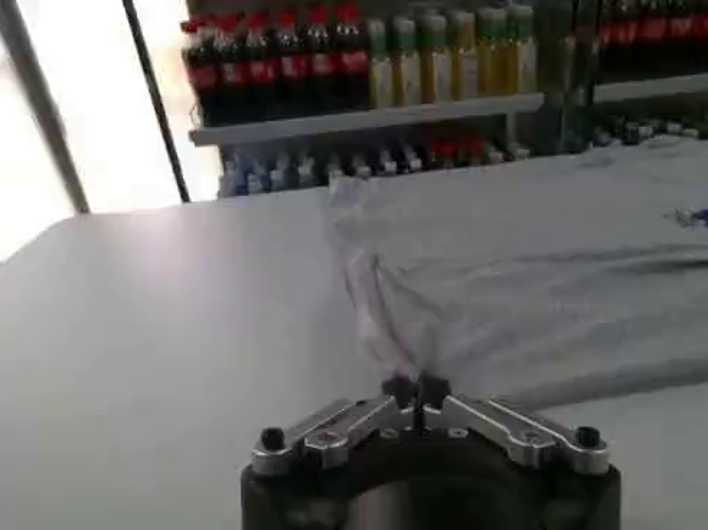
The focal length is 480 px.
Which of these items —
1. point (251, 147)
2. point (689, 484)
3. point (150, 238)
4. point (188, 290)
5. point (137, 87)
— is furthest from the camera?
point (137, 87)

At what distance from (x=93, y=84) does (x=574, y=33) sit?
5.238 ft

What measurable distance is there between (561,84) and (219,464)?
118.1 centimetres

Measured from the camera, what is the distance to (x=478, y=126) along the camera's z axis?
1.27 m

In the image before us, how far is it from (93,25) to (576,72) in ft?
5.11

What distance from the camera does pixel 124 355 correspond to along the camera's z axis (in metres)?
0.26

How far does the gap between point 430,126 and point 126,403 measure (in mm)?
1196

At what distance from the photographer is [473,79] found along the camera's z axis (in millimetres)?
1161

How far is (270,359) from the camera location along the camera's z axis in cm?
23.9

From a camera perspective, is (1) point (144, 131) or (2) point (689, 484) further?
(1) point (144, 131)

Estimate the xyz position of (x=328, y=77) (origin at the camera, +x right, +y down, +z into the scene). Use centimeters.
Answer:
(-5.9, -44.3, 113.0)

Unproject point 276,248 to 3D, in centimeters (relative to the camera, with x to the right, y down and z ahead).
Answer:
(-5.5, -1.2, 34.4)

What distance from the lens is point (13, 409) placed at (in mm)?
232

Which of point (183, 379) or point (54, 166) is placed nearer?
point (183, 379)

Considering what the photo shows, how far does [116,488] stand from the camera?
0.19 meters

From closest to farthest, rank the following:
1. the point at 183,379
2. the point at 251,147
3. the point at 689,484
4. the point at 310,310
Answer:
the point at 689,484
the point at 183,379
the point at 310,310
the point at 251,147

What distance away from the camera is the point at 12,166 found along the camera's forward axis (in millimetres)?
1909

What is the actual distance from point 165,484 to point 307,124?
1.07 meters

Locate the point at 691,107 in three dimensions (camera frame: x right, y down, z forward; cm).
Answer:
(92.0, -43.1, 123.3)

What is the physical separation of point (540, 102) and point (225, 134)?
31.54 inches

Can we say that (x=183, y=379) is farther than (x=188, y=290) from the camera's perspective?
No

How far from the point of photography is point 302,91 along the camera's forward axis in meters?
1.16

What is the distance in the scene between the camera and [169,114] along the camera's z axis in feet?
5.91
